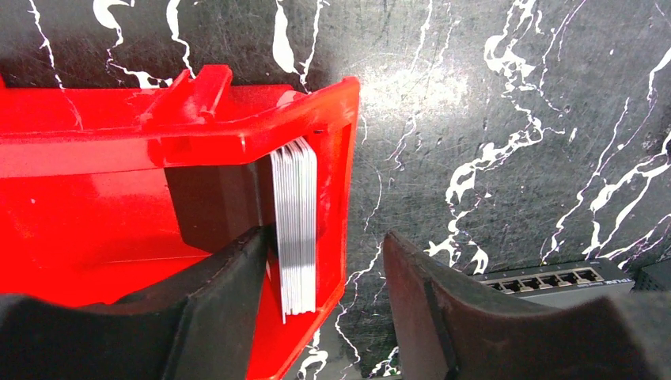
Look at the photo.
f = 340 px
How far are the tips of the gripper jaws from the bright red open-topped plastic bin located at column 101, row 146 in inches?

3.6 in

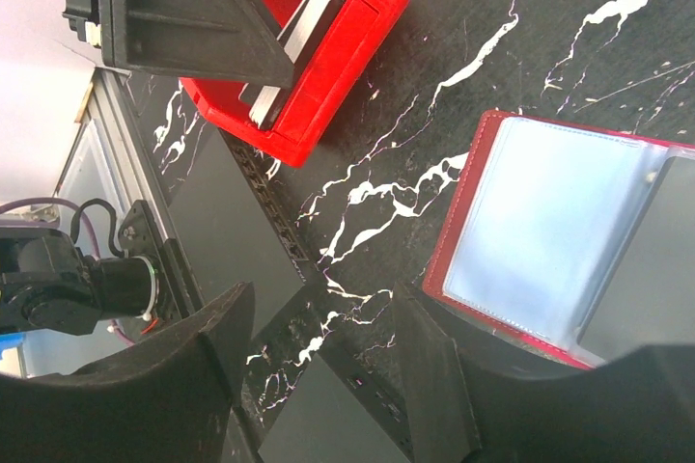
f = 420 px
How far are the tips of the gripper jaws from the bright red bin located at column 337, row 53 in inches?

5.8 in

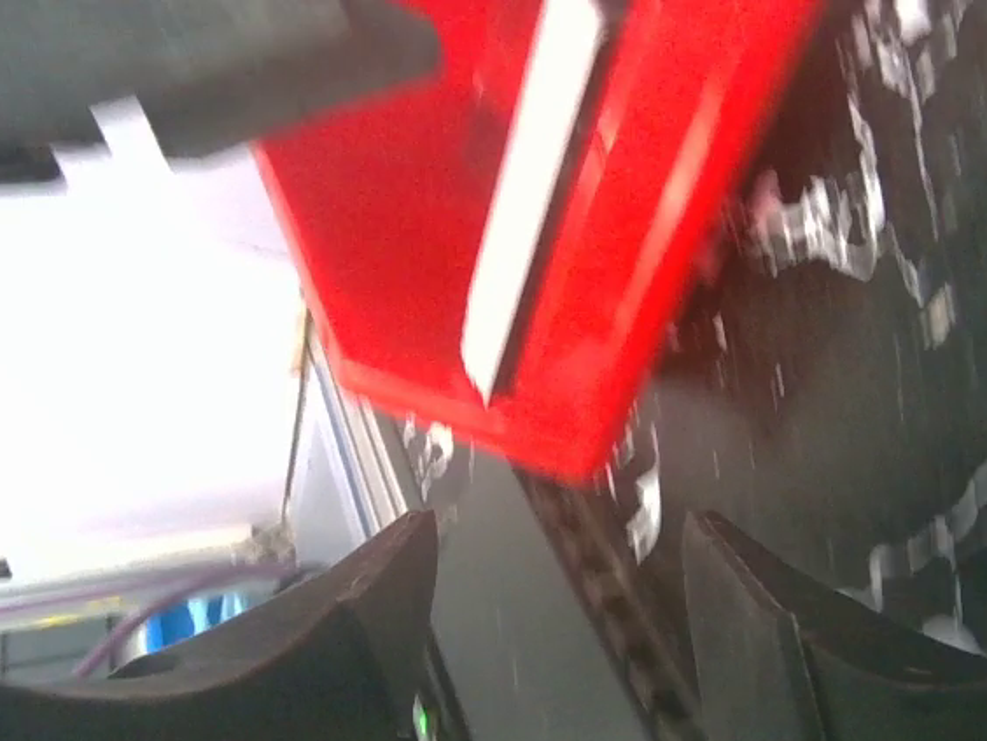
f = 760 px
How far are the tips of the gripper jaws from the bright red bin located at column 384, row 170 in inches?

5.2 in

